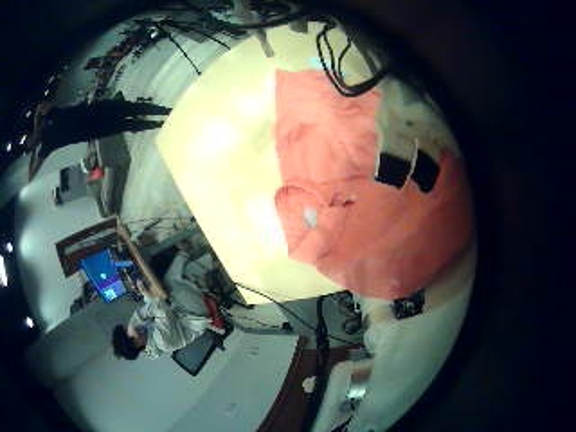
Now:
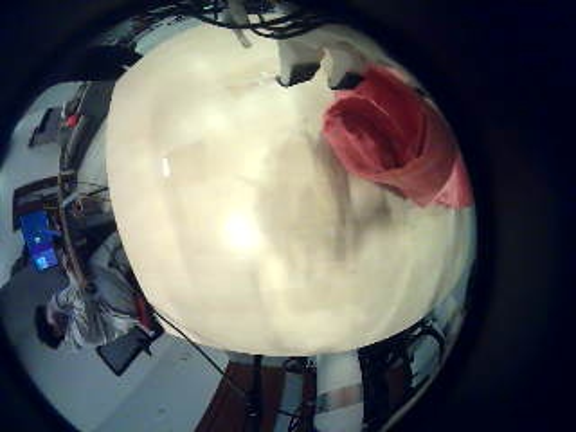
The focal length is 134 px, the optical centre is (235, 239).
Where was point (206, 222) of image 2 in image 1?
[265, 215]
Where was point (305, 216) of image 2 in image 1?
[308, 199]
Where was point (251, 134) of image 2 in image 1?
[273, 171]
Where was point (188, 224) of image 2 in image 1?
[256, 219]
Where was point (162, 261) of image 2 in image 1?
[244, 245]
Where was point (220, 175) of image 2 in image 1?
[266, 192]
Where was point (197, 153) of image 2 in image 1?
[252, 185]
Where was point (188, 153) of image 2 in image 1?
[247, 186]
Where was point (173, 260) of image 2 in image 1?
[251, 241]
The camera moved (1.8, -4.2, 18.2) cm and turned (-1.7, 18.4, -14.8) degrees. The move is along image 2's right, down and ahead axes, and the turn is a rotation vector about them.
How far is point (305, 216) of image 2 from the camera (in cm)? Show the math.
Match in image 1: (308, 199)
Lens distortion: too large to triangulate
Estimated depth: about 12.3 cm
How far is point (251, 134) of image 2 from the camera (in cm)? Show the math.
Match in image 1: (273, 171)
Lens distortion: too large to triangulate
Estimated depth: about 11.3 cm
